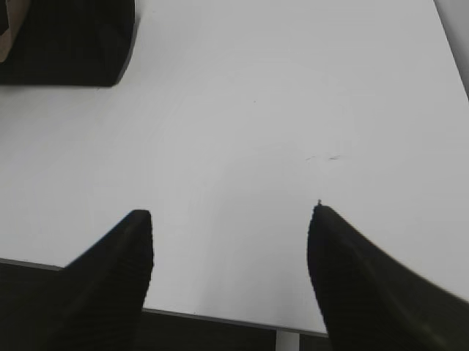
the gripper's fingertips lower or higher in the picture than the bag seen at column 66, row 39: lower
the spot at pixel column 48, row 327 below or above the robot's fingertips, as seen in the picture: below
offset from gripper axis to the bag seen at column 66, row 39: left 181 mm; up 30 mm
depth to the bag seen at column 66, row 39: 409 mm
